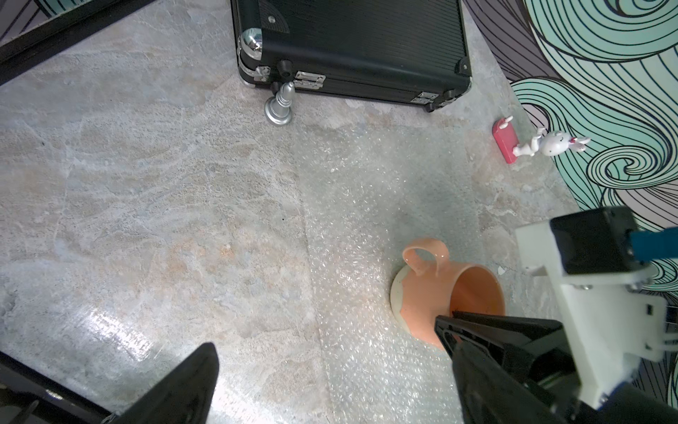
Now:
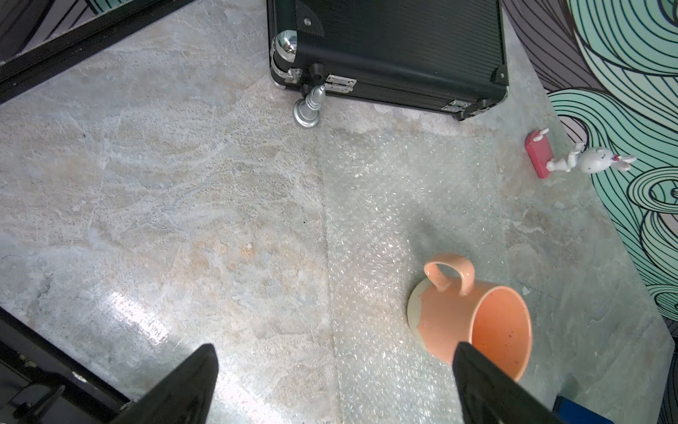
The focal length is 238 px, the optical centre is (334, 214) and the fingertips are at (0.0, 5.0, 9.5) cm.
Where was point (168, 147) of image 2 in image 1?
[137, 151]
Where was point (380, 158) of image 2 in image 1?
[354, 152]
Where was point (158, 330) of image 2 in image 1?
[138, 338]
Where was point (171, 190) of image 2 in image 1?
[142, 195]
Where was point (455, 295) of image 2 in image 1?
[432, 277]
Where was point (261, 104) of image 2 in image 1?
[231, 103]
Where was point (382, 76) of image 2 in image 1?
[351, 71]
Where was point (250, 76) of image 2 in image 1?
[218, 76]
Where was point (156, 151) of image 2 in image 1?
[123, 156]
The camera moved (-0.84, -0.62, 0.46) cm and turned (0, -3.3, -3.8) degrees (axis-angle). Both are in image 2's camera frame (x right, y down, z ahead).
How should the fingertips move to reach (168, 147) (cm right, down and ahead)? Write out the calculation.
Same point in image 1: (137, 151)
Lens distortion: small
With the camera's turn undone = (137, 151) rotated by (0, 3.3, 3.8) degrees = (163, 142)
Disparity in x = 163 − 168 = -5 px, too small to triangulate
Depth by eye ≈ 21.9 cm
Right of the camera ≈ -15.3 cm
Down from the camera ≈ -5.9 cm
Offset = (right, down, depth) − fingertips = (-15.3, -5.9, 21.9) − (0.0, 5.0, 9.5) = (-15.3, -10.9, 12.4) cm
Between the fingers? no
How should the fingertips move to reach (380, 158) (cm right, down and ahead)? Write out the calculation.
Same point in image 1: (354, 152)
Lens distortion: small
With the camera's turn undone = (354, 152) rotated by (0, 3.3, 3.8) degrees = (372, 153)
Disparity in x = 372 − 380 = -8 px, too small to triangulate
Depth by eye ≈ 29.5 cm
Right of the camera ≈ 5.7 cm
Down from the camera ≈ -6.5 cm
Offset = (right, down, depth) − fingertips = (5.7, -6.5, 29.5) − (0.0, 5.0, 9.5) = (5.7, -11.5, 20.0) cm
Between the fingers? no
